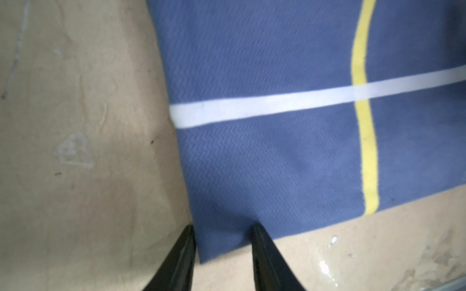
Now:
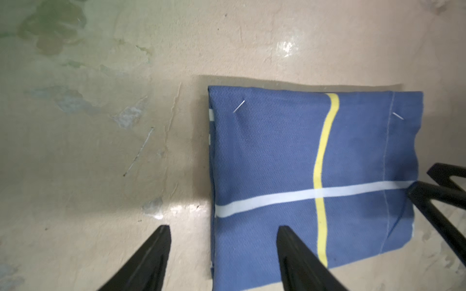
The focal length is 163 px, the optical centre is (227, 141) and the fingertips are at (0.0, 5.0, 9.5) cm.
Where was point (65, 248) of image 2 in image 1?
out of view
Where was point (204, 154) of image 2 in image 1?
[144, 46]
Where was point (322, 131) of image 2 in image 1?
out of view
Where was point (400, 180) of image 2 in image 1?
out of view
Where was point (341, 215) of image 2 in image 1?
[401, 125]
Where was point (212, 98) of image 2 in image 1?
out of view
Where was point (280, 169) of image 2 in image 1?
[293, 48]
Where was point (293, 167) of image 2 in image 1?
[316, 45]
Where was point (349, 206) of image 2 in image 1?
[415, 109]
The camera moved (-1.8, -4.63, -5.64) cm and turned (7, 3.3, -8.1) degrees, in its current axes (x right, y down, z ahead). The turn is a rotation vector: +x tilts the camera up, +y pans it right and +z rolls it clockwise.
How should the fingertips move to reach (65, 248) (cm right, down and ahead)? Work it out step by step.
Same point in image 1: out of view, so can't triangulate
Depth by eye ~ 11.8 cm
Right of the camera ~ -11.7 cm
Down from the camera ~ 7.3 cm
From the fingertips = (right, down, depth) - fingertips = (-11.7, 7.3, 11.8) - (0.0, 5.0, 9.5) = (-11.7, 2.3, 2.3) cm
Between the fingers? no
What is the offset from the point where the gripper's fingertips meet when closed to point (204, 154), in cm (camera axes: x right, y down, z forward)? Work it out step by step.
Same point in image 1: (144, 46)
Lens distortion: small
Corrected for the turn = (144, 46) rotated by (-7, -3.3, 8.1) degrees = (150, 58)
Shift in y = 58 - 154 = -96 px
Pixels from centre = 58 - 141 = -83 px
Depth = (focal length * move down - pixels from centre * move ahead) / shift = (163 * (-4.63) - (-83) * (-5.64)) / (-96) = (-754.69 - 468.12) / (-96) = -1222.81 / (-96) = 12.7 cm
Right of the camera = (x - centre x) * depth / focal length = (204 - 227) * 12.7 / 163 = -1.8 cm
Down from the camera = (y - centre y) * depth / focal length = (154 - 141) * 12.7 / 163 = 1.0 cm
From the fingertips = (right, down, depth) - fingertips = (-1.8, 1.0, 12.7) - (0.0, 5.0, 9.5) = (-1.8, -4.0, 3.2) cm
Between the fingers? no
